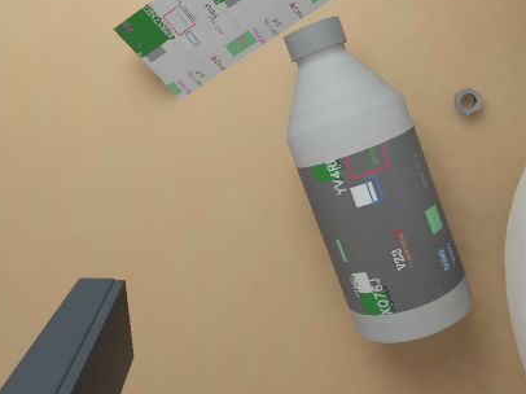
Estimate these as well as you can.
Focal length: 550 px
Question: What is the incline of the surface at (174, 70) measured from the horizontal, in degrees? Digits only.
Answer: 37

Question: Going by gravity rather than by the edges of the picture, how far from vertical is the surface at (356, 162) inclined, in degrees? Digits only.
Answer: 88

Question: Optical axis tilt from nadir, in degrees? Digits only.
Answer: 17

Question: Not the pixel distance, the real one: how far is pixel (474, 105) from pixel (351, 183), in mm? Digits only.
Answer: 91

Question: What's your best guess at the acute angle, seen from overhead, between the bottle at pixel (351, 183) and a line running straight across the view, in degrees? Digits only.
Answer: 69

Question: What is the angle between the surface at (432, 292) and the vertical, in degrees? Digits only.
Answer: 65

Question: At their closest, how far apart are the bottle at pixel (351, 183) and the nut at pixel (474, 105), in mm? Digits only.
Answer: 30

